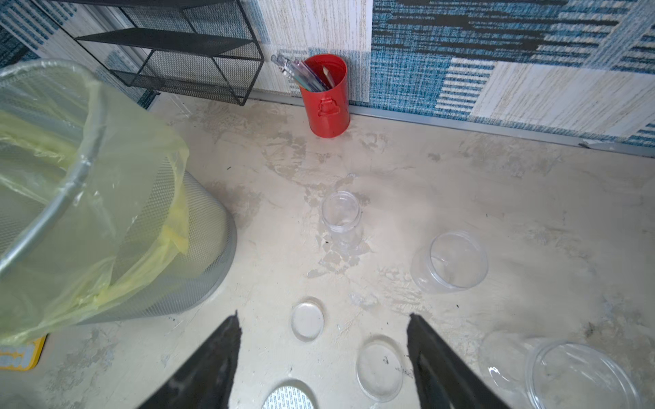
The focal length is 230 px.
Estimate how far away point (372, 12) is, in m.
0.380
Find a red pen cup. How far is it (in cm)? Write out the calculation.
Pixel: (326, 105)
Endpoints: (302, 97), (347, 94)
Apparent span = sqrt((347 - 302)**2 + (97 - 94)**2) = 45 px
Physical span ~ 8.4 cm
Distance = focal length * physical span / apparent span = 230 * 8.4 / 45 = 42.9 cm
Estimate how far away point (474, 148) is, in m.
0.439
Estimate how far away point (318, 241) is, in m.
0.417
